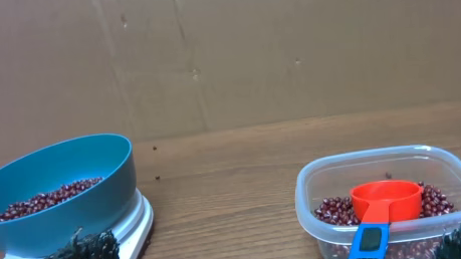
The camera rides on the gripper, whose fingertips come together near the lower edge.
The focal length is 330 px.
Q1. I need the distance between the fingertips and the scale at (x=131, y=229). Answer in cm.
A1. 31.8 cm.

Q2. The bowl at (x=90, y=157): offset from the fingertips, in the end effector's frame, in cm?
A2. 24.9 cm to the left, then 13.5 cm down, then 30.0 cm forward.

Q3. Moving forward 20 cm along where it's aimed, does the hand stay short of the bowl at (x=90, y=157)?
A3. Yes.

